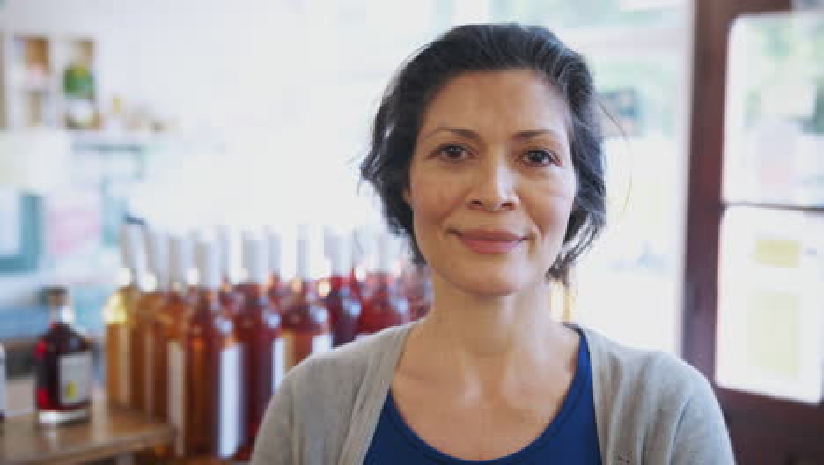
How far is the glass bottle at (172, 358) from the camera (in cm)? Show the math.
Opposite edges: (179, 237), (175, 454)
True size: about 36.3 cm
Size in pixels = sqrt((179 - 175)^2 + (454 - 237)^2) = 217 px
Focal length: about 720 px
Distance from the camera = focal length * true size / size in pixels = 720 * 36.3 / 217 = 120.4 cm
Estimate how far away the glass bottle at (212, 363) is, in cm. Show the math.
Opposite edges: (214, 240), (212, 456)
True size: about 34.6 cm
Size in pixels = sqrt((214 - 212)^2 + (456 - 240)^2) = 216 px
Distance from the camera = focal length * true size / size in pixels = 720 * 34.6 / 216 = 115.3 cm
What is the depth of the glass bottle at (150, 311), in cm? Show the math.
Opposite edges: (151, 229), (148, 411)
True size: about 31.2 cm
Size in pixels = sqrt((151 - 148)^2 + (411 - 229)^2) = 182 px
Distance from the camera = focal length * true size / size in pixels = 720 * 31.2 / 182 = 123.4 cm
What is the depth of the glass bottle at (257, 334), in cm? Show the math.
Opposite edges: (248, 235), (248, 458)
True size: about 36.3 cm
Size in pixels = 458 - 235 = 223 px
Distance from the camera = focal length * true size / size in pixels = 720 * 36.3 / 223 = 117.2 cm
